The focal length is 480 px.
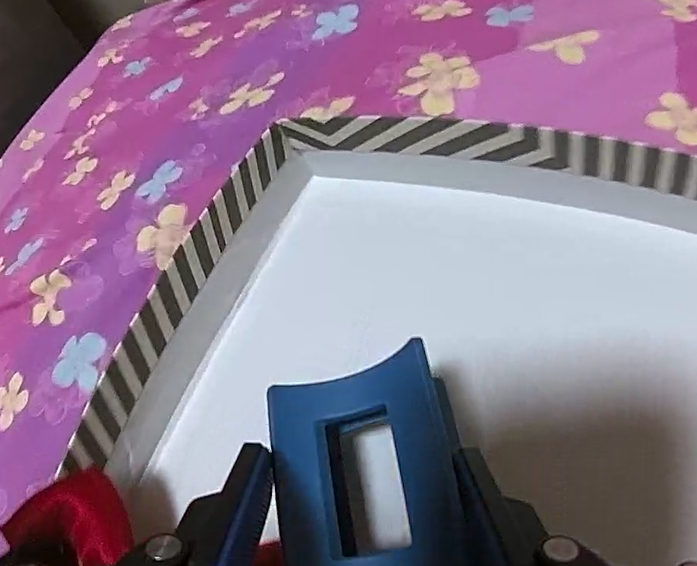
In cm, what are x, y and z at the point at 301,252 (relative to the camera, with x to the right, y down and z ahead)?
(-2.0, -1.3, 20.3)

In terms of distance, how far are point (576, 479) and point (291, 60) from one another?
1.091 feet

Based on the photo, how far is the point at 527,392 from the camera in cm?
13.7

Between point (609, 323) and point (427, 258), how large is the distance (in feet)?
0.234

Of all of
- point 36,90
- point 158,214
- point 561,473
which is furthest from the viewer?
point 36,90

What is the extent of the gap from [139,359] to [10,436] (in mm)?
141

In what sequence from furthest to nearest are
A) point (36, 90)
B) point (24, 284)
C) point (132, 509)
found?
point (36, 90), point (24, 284), point (132, 509)

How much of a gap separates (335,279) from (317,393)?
0.067m

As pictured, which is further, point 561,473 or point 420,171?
point 420,171

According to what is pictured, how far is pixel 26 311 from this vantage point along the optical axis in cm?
27.6

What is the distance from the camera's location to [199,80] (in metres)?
0.376

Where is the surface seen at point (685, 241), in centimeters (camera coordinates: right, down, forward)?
(12.4, -1.9, 14.3)

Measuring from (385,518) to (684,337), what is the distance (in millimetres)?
114

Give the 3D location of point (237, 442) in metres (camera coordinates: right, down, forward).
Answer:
(-0.041, 0.057, 0.162)

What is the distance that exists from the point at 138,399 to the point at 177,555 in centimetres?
10.7

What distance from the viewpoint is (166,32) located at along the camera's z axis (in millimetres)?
507

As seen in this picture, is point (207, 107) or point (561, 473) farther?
point (207, 107)

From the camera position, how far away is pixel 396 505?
0.131 metres

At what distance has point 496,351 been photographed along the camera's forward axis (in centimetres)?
14.8

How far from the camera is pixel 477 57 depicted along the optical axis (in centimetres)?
25.7

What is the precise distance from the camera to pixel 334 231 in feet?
0.667

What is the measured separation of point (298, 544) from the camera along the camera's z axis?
0.106m
